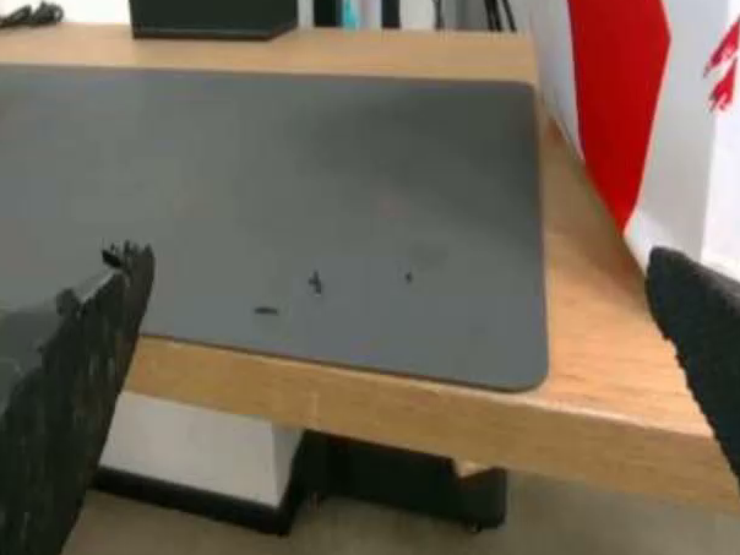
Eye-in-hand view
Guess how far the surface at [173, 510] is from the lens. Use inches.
Approximately 49.2 in
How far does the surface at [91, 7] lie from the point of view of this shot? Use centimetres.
Approximately 95.7 cm
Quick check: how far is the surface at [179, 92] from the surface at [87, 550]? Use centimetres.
Approximately 90.4 cm
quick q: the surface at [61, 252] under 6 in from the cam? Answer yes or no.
No
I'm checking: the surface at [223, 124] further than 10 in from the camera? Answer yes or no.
Yes
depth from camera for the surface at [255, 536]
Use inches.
Approximately 47.3 in
